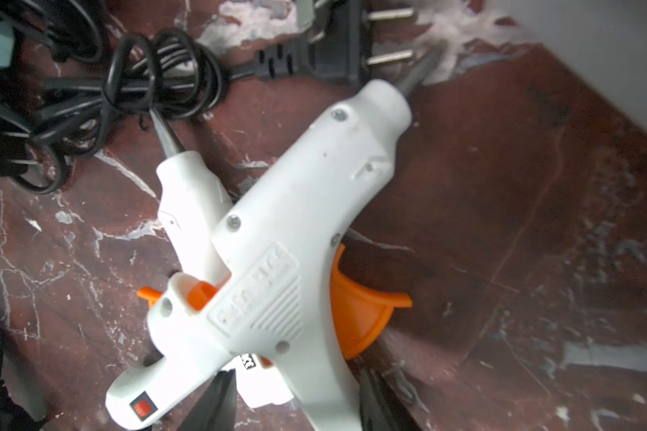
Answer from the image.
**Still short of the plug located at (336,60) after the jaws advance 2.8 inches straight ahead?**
No

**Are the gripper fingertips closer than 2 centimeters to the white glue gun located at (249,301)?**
No

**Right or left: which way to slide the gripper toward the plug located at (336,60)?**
right

